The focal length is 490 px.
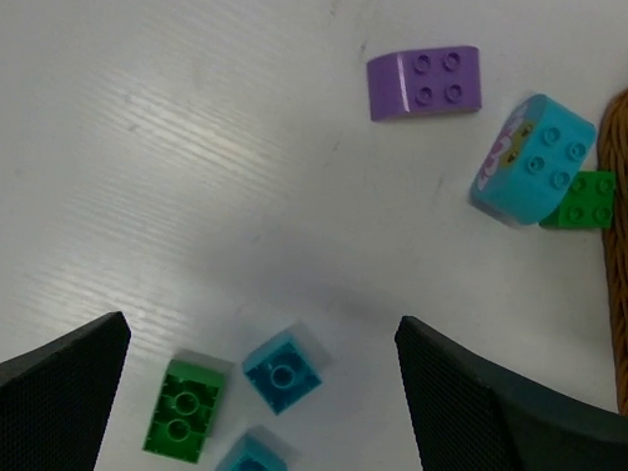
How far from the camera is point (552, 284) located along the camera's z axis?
0.299 metres

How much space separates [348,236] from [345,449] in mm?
127

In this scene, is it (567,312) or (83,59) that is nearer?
(83,59)

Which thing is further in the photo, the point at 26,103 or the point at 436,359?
the point at 26,103

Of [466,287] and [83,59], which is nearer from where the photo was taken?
[83,59]

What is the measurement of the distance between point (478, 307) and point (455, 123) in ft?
0.353

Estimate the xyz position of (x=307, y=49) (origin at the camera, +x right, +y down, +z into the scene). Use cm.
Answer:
(-0.4, -10.0, 26.9)

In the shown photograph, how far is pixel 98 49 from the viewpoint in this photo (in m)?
0.252

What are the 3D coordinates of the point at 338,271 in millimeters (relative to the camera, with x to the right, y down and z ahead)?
(14, 21, 279)

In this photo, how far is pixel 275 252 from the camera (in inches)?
10.75

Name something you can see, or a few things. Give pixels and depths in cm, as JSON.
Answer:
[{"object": "green brick", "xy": [184, 410], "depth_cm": 25.4}]

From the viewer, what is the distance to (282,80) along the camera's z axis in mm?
267

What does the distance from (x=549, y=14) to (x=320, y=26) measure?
0.130 metres

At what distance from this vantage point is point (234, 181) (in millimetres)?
267

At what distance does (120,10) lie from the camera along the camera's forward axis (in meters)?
0.252

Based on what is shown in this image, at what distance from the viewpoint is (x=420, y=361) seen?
126 millimetres

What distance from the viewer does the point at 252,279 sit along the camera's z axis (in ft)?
0.892

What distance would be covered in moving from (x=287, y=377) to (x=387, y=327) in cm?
6.6
